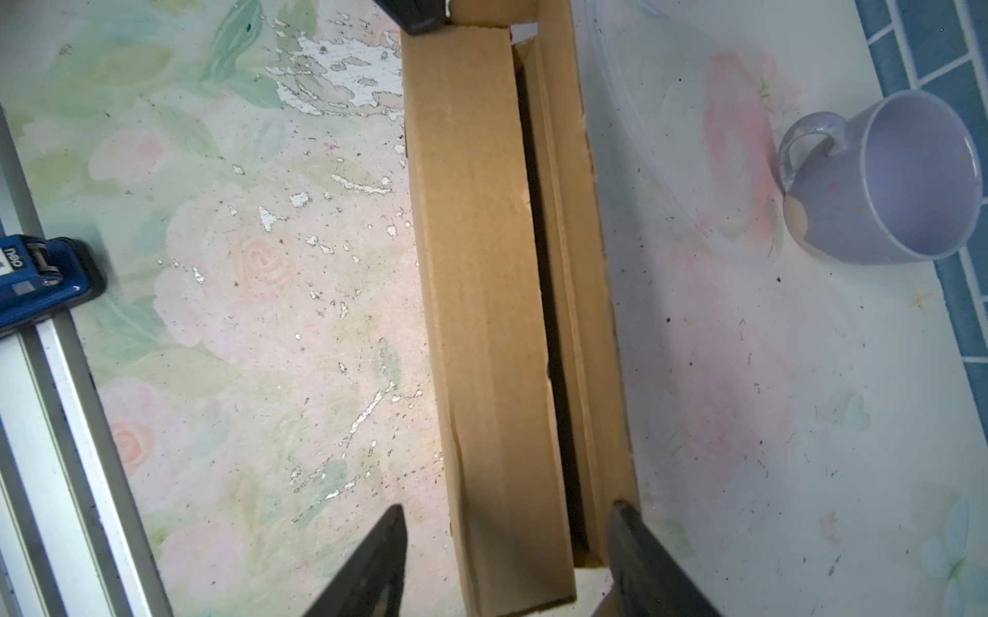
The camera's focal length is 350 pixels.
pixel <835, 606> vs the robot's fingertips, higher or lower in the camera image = lower
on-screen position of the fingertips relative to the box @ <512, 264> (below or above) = below
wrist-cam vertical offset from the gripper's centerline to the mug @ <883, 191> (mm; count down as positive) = -47
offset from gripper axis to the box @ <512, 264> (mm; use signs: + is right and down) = [5, -49]
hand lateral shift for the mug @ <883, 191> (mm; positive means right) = 343
